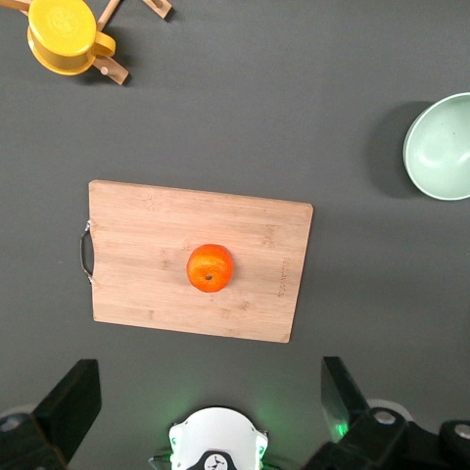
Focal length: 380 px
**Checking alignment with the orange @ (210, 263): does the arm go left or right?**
left

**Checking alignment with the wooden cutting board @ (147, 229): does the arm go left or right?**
left

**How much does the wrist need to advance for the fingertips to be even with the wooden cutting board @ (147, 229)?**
41.8 centimeters

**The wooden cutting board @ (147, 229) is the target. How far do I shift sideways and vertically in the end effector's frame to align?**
left by 12.5 centimeters / up by 4.0 centimeters

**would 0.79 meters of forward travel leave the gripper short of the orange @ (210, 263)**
no

